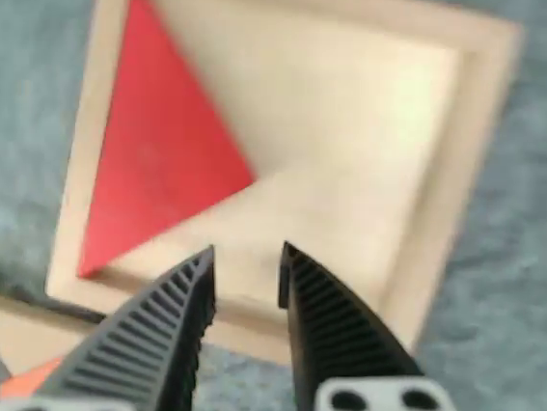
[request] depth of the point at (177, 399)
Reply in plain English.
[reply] The camera's distance to the point at (177, 399) comes out to 83 mm.
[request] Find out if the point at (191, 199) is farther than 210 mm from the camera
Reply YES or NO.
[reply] NO
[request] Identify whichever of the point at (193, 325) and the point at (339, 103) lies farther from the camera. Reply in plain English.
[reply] From the camera's viewpoint, the farther of the point at (193, 325) and the point at (339, 103) is the point at (339, 103).
